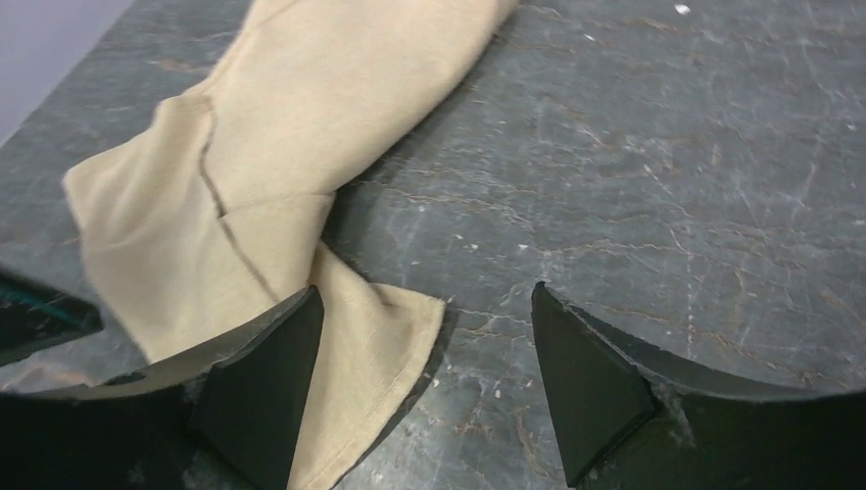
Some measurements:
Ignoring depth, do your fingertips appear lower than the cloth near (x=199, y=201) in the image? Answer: Yes.
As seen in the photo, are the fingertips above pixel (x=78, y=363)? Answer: Yes.
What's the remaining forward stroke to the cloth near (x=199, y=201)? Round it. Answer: Around 10 centimetres forward.
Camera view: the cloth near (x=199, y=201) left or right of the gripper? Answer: For the cloth near (x=199, y=201), it's left.
